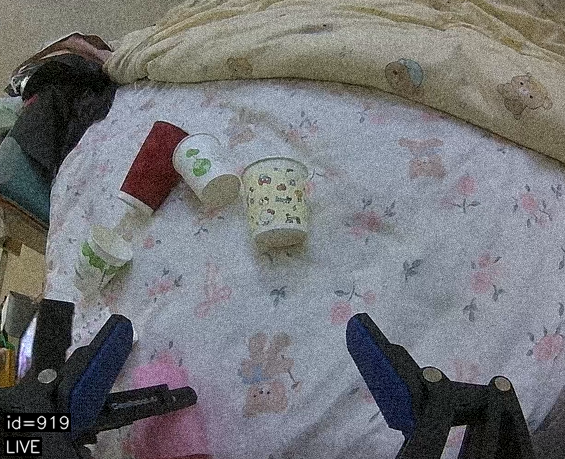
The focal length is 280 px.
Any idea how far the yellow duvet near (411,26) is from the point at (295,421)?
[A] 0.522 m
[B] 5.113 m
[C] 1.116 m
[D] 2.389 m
A
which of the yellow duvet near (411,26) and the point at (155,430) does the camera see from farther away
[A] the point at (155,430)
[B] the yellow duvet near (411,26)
B
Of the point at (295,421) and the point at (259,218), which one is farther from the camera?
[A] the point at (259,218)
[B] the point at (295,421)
A
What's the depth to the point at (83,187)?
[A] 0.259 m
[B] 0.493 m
B
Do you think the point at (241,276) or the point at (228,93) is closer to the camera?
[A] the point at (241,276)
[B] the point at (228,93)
A
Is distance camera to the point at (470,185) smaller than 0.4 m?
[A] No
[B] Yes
B
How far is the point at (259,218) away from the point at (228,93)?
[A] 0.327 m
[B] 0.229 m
A
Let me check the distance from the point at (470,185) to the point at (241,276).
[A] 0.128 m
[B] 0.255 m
B
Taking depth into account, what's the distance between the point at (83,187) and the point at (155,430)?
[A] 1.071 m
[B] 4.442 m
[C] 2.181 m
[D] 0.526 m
D
